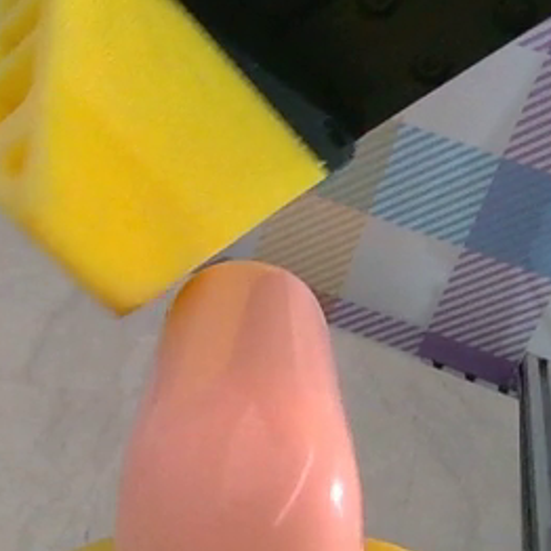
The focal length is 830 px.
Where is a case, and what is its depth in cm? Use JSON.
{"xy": [234, 493], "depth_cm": 6.1}
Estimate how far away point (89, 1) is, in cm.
10.0
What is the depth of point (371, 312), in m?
0.775
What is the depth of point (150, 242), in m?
0.090
